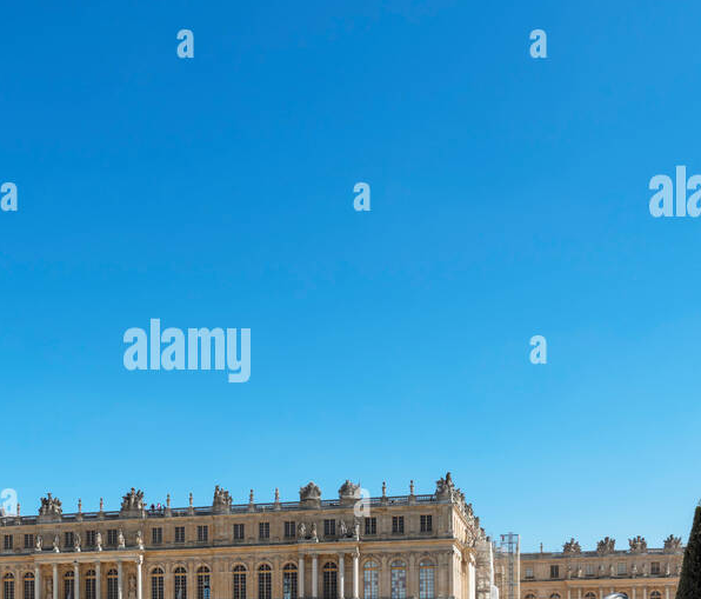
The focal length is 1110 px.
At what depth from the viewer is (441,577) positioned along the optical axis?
7677cm

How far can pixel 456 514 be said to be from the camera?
78.8m

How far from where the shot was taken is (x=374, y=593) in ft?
257

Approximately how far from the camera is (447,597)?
76.1m

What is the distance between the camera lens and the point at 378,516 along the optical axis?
79466mm

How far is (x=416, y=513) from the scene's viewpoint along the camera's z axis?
78.6 m

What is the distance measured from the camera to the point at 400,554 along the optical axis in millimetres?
77873
